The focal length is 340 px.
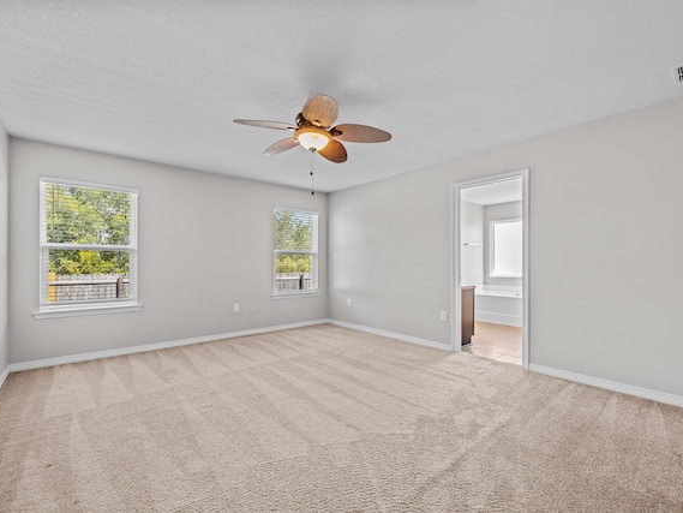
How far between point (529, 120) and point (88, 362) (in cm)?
529

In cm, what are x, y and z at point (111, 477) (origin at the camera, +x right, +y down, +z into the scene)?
(-122, 118, 184)

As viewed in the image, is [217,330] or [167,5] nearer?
[167,5]

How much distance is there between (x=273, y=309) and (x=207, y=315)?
106 cm

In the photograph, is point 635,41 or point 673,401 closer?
point 635,41

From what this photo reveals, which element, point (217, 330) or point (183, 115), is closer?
point (183, 115)

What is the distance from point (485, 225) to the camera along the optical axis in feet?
23.2

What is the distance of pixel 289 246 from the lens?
5.90 metres

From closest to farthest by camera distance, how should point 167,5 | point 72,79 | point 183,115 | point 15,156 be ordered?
point 167,5 → point 72,79 → point 183,115 → point 15,156

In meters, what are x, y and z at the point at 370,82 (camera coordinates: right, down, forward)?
(0.21, -1.26, 2.47)

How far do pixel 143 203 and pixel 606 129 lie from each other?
5.13 meters

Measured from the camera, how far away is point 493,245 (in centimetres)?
696

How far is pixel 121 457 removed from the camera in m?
2.03

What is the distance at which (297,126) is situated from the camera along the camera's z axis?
100 inches

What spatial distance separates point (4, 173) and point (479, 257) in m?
7.21

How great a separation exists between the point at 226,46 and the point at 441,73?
1.42m

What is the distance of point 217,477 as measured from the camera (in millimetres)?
1830

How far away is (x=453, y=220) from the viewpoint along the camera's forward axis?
4.34 meters

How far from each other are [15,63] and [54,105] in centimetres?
63

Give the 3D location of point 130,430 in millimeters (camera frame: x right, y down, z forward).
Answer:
(-1437, 1186, 2349)

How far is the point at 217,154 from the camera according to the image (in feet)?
13.5

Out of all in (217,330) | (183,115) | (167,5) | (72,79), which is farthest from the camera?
(217,330)

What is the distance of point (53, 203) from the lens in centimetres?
385
